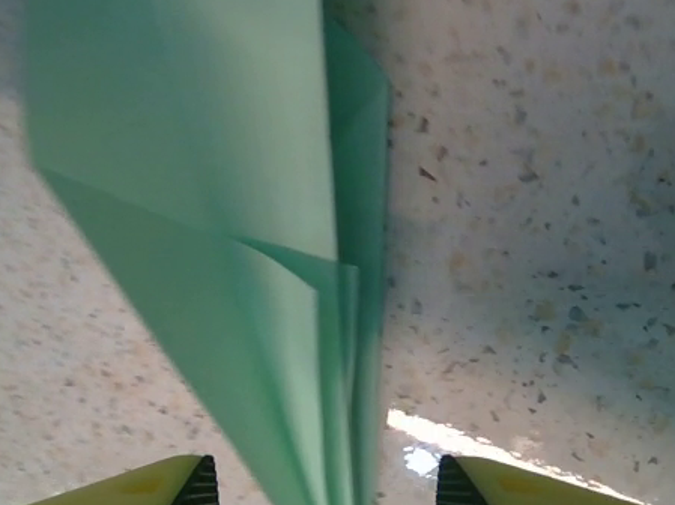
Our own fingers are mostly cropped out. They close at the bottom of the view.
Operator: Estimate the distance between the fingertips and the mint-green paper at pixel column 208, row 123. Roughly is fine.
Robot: 9 centimetres in a straight line.
